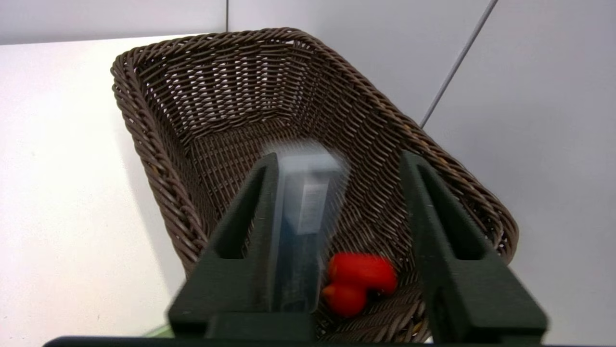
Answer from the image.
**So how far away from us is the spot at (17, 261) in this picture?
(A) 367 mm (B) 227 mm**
B

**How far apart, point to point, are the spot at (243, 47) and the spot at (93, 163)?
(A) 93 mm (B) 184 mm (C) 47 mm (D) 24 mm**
B

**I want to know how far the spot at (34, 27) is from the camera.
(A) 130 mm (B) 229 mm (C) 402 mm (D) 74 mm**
C

